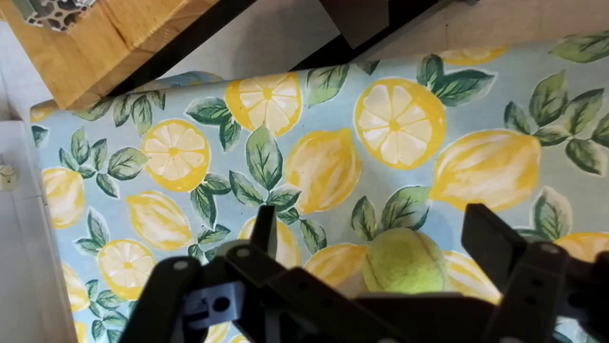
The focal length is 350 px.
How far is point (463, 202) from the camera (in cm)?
29.6
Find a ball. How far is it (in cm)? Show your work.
Pixel: (404, 262)
Opposite edges: (366, 258), (445, 263)
Size in pixels = √((445 − 366)² + (263 − 258)²) = 79 px
True size ≈ 5.9 cm
Distance = focal length × true size ÷ size in pixels = 350 × 5.9 ÷ 79 = 26.1 cm
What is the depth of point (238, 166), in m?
0.34
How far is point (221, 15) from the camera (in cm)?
35.7
